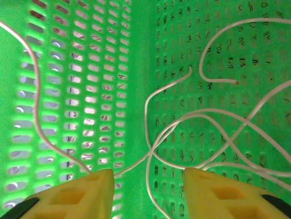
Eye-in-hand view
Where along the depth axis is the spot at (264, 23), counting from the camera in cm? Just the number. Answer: 10.3
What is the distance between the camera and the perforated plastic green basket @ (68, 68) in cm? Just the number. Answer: 10.7
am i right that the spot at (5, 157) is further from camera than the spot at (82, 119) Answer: Nope.
